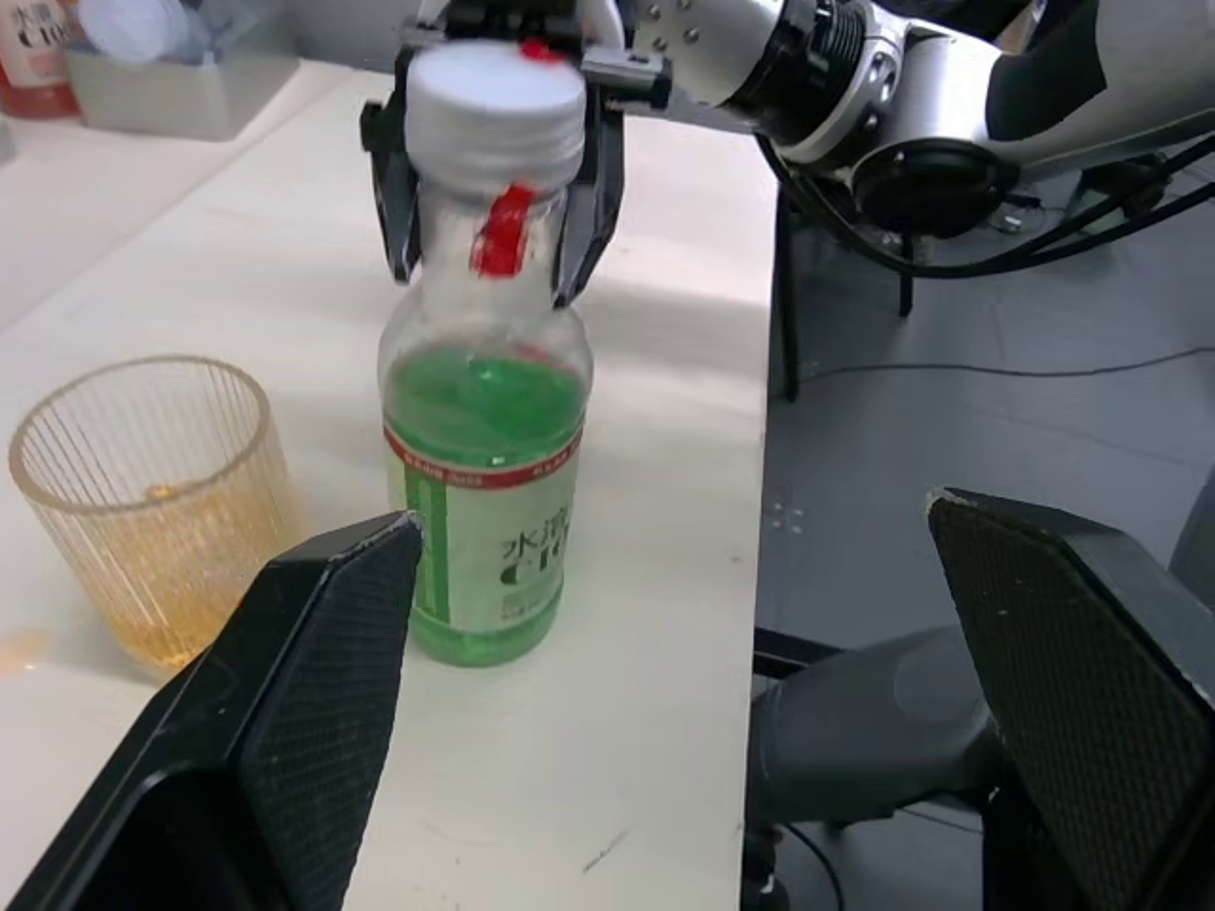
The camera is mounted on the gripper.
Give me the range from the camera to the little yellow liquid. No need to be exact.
~19 cm
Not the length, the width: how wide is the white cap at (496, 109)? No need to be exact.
~4 cm
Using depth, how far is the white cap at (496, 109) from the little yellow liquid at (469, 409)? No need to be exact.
~7 cm
